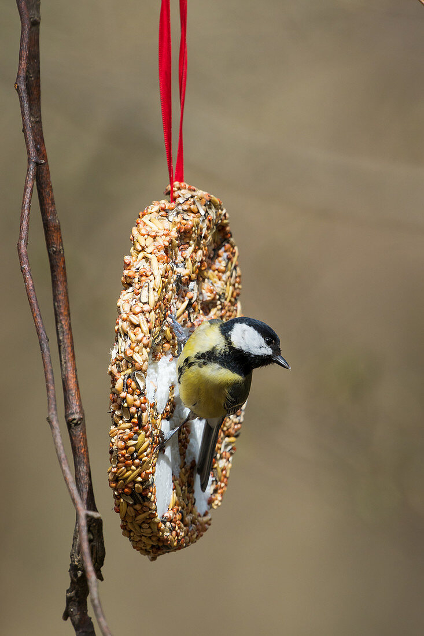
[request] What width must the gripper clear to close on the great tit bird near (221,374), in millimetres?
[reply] 50 mm.
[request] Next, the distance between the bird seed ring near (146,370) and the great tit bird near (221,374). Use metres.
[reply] 0.054 m.
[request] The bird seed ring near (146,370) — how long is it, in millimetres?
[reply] 160 mm.
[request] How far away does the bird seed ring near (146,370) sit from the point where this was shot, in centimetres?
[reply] 32.6 cm.
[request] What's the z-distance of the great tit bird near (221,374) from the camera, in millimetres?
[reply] 370 mm.
